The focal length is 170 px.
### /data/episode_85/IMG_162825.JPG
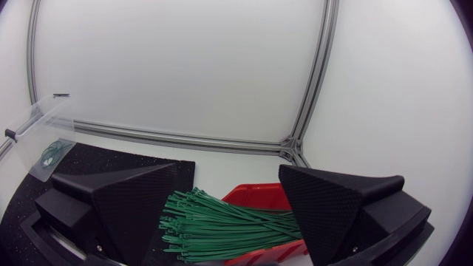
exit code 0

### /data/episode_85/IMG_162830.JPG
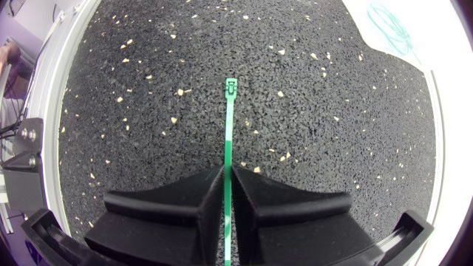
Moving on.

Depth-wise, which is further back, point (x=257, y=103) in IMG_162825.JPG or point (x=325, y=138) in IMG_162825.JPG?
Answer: point (x=257, y=103) in IMG_162825.JPG
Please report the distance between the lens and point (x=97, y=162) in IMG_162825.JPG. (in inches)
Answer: 15.6
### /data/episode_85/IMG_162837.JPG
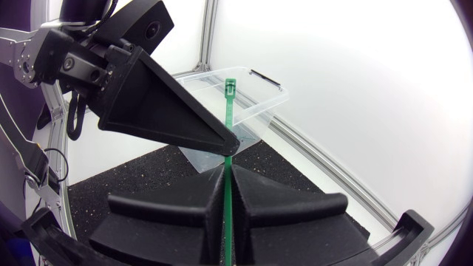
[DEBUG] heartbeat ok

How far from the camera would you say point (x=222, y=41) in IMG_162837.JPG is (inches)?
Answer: 27.2
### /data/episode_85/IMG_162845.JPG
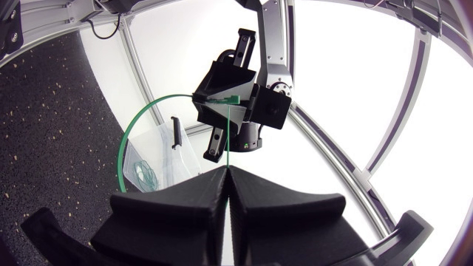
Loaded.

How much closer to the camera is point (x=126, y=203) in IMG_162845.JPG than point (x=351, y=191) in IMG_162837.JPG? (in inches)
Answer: 14.1
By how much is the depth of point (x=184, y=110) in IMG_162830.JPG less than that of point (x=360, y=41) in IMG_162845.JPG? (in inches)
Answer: 11.3
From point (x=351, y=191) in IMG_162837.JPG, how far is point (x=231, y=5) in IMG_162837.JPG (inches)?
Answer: 32.2
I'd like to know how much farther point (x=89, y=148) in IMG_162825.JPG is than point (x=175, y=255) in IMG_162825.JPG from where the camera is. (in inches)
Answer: 7.6
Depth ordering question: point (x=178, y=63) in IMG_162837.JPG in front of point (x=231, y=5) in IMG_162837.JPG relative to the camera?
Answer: no
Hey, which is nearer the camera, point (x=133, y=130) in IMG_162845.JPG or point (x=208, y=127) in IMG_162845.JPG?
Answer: point (x=133, y=130) in IMG_162845.JPG
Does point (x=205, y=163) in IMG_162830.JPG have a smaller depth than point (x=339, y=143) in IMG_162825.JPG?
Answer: yes
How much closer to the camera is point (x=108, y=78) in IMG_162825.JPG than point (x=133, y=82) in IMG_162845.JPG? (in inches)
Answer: 6.1
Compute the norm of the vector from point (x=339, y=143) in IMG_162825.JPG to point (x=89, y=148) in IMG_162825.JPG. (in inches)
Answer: 31.8
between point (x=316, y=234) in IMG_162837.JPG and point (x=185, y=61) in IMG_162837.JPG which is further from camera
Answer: point (x=185, y=61) in IMG_162837.JPG
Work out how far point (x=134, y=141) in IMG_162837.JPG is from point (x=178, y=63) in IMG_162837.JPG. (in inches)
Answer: 17.6
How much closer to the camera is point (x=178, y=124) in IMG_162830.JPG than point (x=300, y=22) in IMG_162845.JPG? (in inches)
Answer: 22.3
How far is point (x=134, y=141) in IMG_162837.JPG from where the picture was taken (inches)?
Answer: 17.5
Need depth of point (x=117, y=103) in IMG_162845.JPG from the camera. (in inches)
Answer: 17.8
